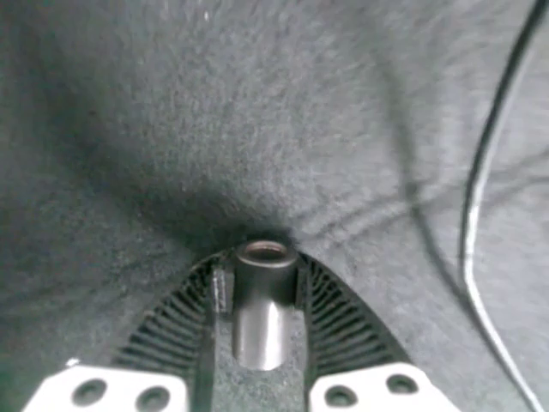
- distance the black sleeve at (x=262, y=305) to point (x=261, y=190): 1.6 in.
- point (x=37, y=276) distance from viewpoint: 6.0 in.
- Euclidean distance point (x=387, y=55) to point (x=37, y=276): 5.9 in.
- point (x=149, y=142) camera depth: 5.4 in.
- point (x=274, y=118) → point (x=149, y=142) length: 1.8 in.
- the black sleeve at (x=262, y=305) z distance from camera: 4.6 in.
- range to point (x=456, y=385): 5.7 in.
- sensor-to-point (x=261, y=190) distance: 5.3 in.
